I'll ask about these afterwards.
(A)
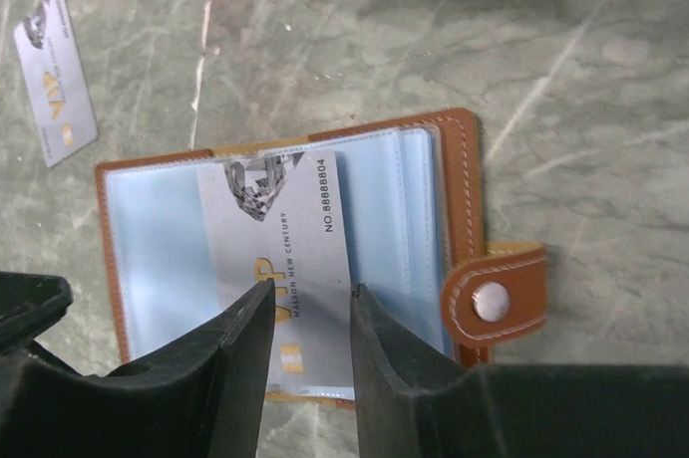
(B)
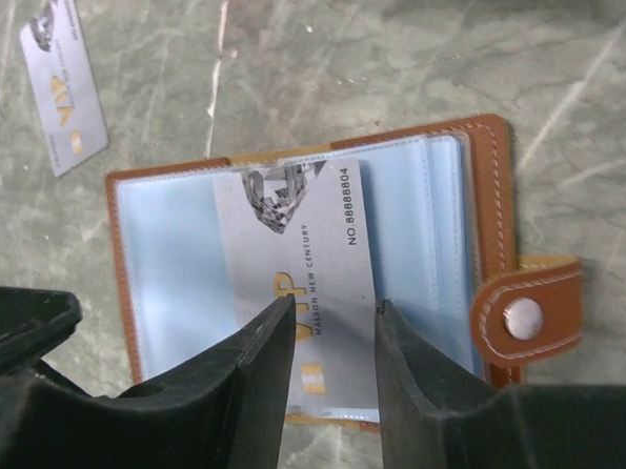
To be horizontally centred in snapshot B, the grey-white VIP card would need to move right.
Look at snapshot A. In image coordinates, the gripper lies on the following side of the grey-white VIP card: right.
